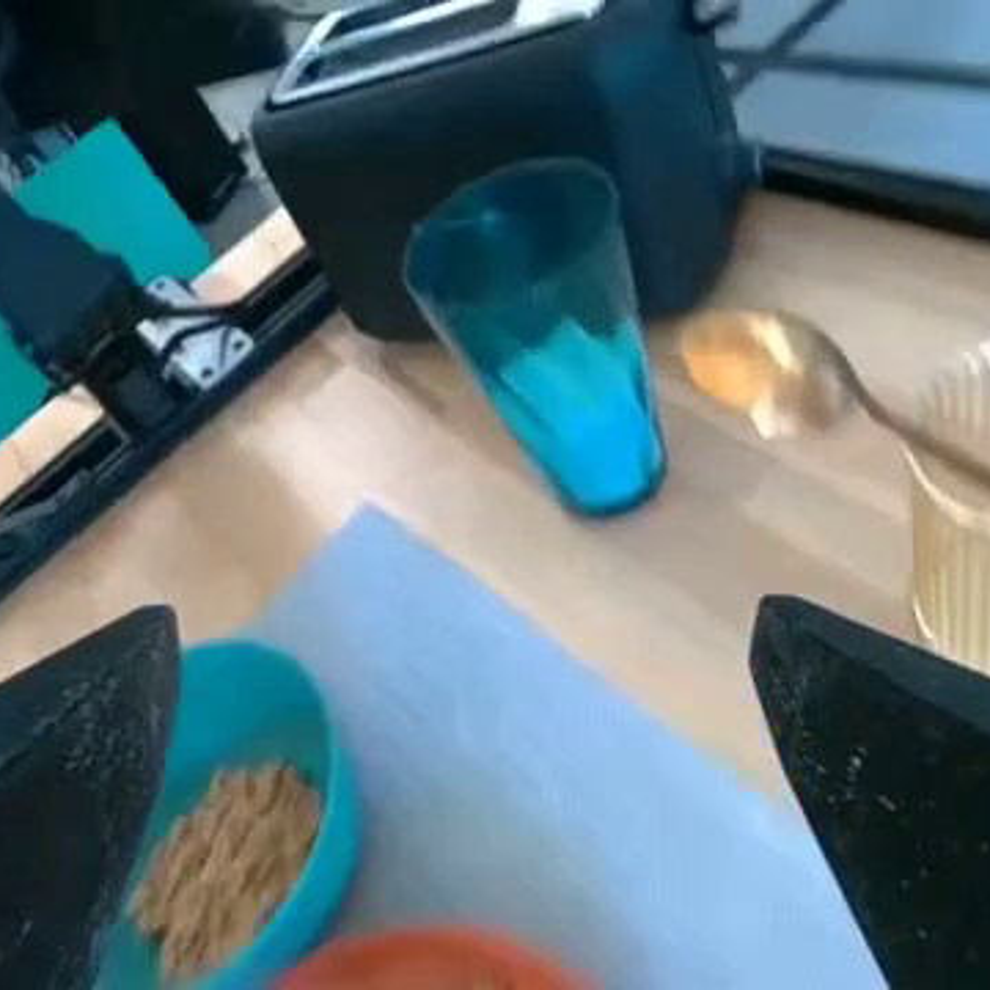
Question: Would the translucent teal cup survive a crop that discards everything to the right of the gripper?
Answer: No.

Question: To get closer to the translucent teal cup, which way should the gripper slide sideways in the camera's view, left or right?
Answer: Right.

